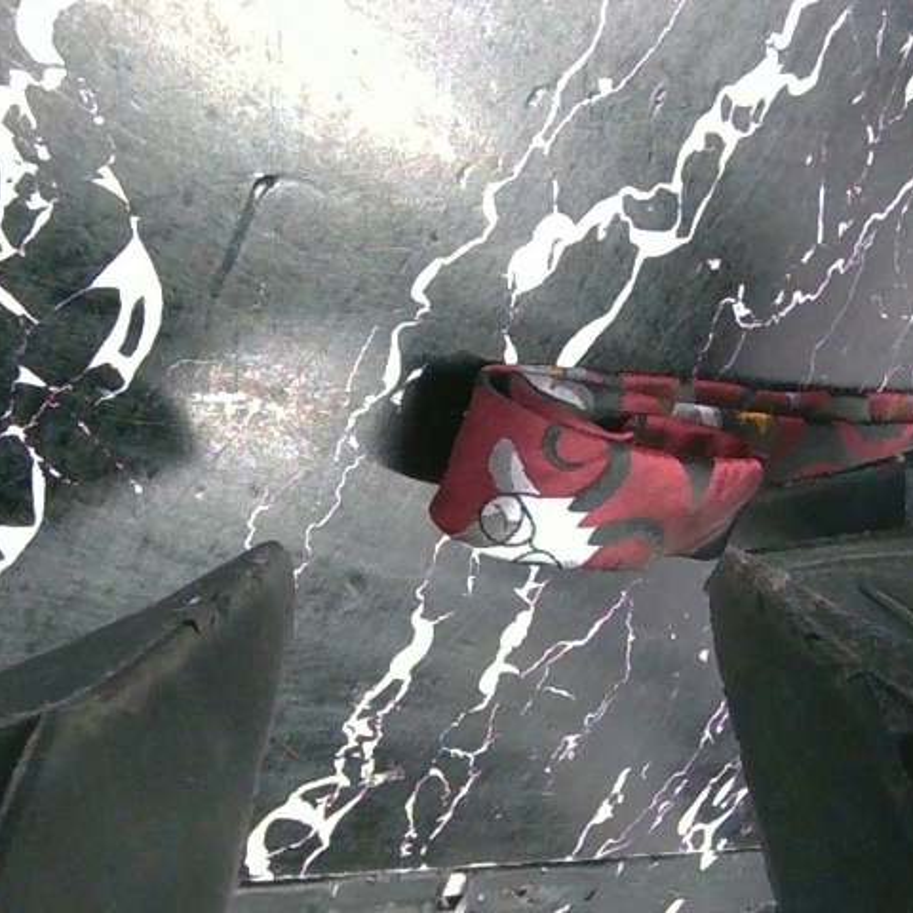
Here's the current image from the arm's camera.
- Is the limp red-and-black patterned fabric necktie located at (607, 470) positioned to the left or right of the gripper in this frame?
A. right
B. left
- A
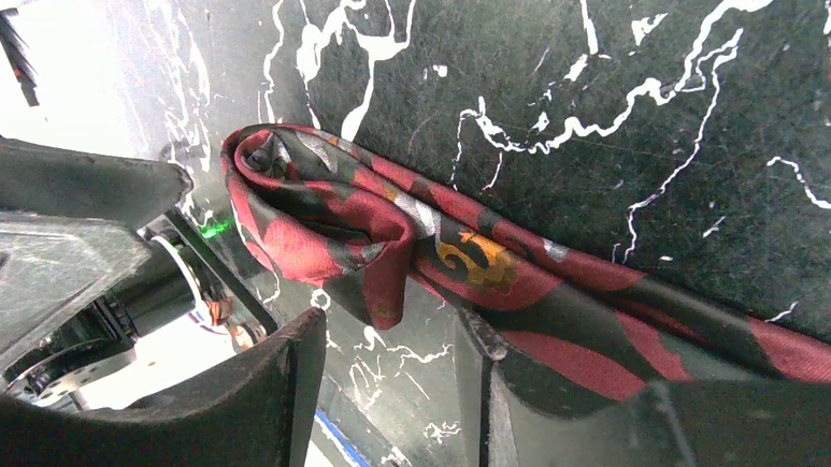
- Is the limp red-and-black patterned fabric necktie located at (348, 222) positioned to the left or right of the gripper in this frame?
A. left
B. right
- A
